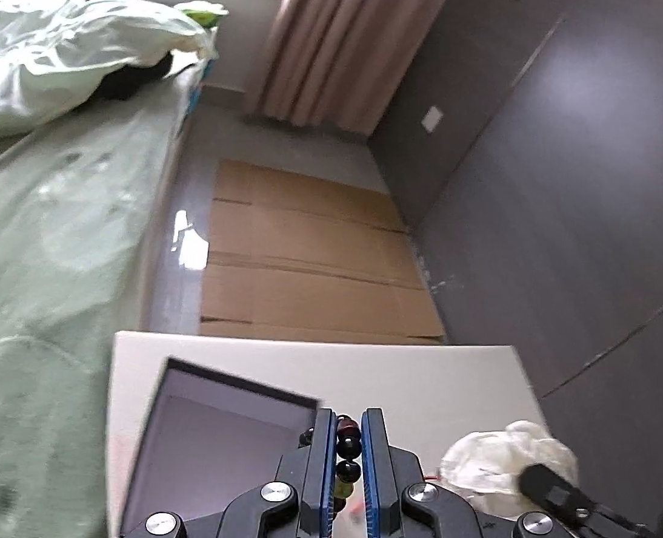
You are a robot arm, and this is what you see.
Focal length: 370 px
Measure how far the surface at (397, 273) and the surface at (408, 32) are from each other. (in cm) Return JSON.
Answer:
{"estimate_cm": 103.0}
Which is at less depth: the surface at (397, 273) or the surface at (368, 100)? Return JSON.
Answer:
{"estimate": "surface at (397, 273)"}
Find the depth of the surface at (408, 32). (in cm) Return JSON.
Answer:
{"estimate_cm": 131.4}
